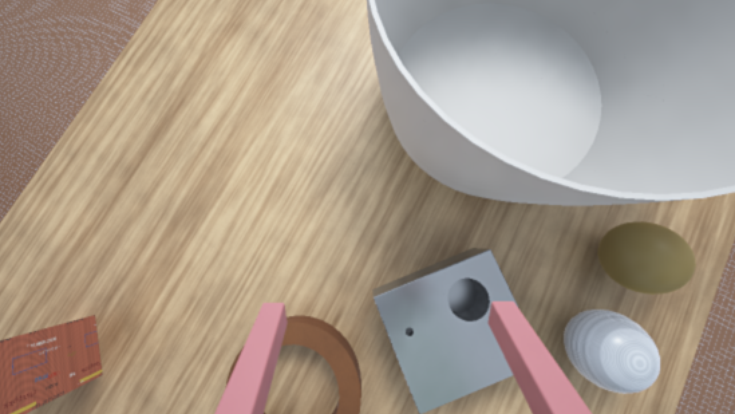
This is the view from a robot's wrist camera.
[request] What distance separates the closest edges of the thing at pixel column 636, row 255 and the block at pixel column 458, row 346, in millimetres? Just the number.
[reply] 85
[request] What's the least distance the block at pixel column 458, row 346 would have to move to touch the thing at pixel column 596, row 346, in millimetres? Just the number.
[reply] 27
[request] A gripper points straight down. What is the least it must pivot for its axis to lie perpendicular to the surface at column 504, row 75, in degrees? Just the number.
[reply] 0
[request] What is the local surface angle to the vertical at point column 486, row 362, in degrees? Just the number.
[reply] 90
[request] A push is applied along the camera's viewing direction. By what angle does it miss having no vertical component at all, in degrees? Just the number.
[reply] 84
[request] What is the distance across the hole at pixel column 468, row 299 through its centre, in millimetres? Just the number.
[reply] 32
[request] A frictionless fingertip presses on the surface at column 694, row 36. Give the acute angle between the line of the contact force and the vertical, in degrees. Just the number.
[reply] 82
